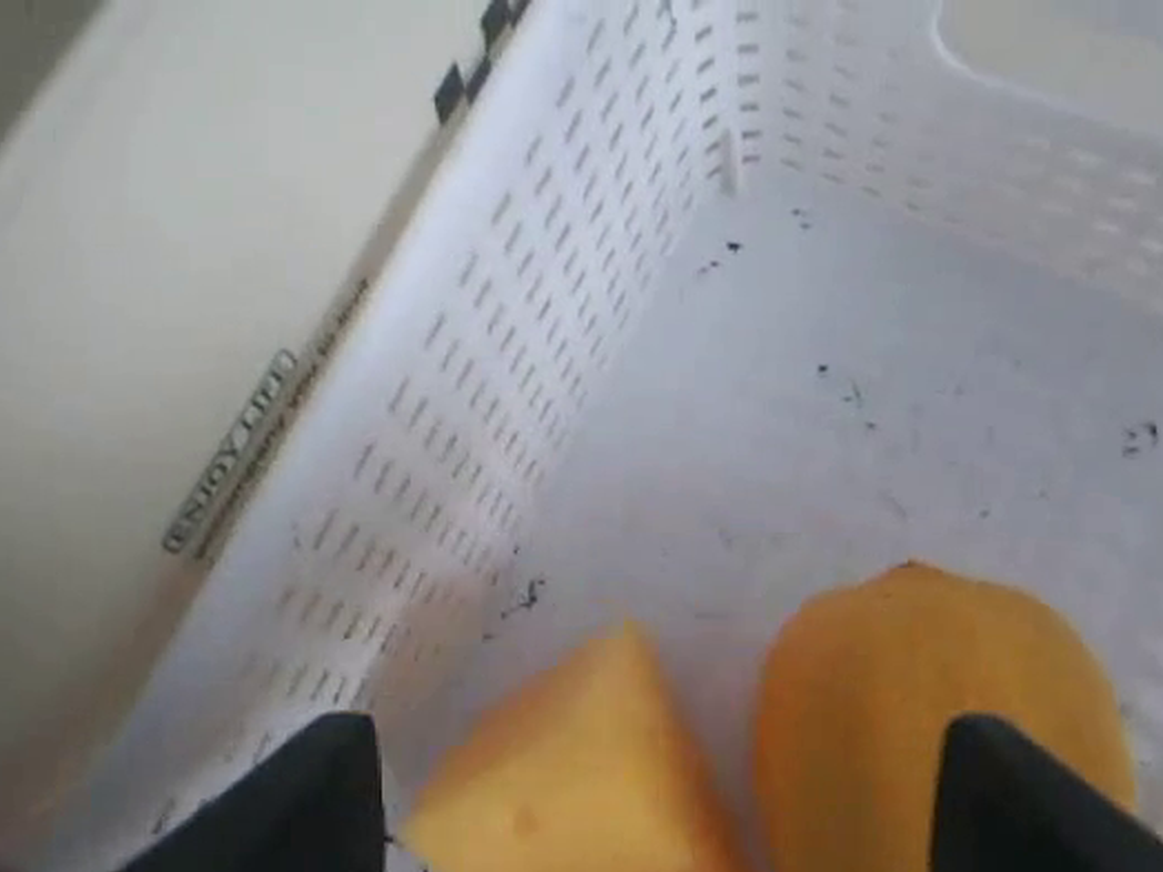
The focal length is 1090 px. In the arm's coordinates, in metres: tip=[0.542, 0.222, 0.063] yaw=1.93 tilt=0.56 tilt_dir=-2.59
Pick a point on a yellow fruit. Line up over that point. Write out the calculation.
Yellow fruit: pixel (573, 819)
Going straight down, the gripper lands at: (685, 755)
Error right in the picture ~ -0.016 m
Error up in the picture ~ -0.010 m
Picture right, in the arm's axes = (cos(yaw), sin(yaw)) = (cos(1.93), sin(1.93)) = (-0.352, 0.936)
Picture up, in the arm's axes = (-sin(yaw), cos(yaw)) = (-0.936, -0.352)
Move = error right * picture right + error up * picture up = -0.016 * (-0.352, 0.936) + (-0.010) * (-0.936, -0.352) = (0.015, -0.011) m
Target = tip + move = (0.542, 0.222) + (0.015, -0.011) = (0.557, 0.211) m
Distance to move = sqrt(0.015**2 + (-0.011)**2) = 0.019 m
Lined up before moving (within 0.02 m)? 0.019 < 0.02, so yes
